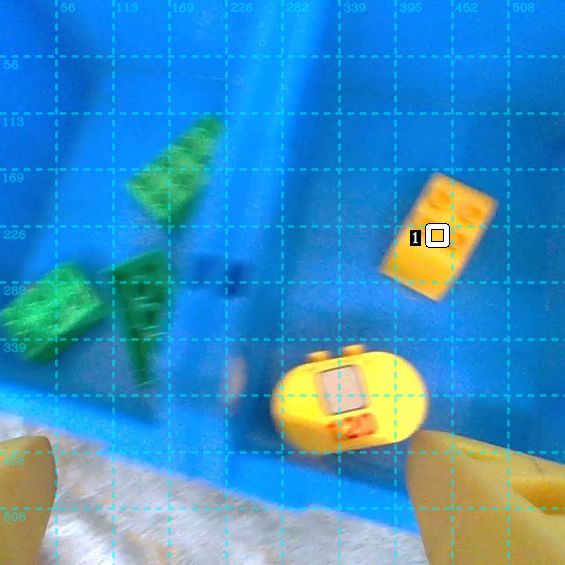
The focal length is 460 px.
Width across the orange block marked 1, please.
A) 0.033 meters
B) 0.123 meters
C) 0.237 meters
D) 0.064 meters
A) 0.033 meters
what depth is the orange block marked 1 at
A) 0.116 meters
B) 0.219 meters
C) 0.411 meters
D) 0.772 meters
B) 0.219 meters
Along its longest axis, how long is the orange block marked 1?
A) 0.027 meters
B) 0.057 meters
B) 0.057 meters
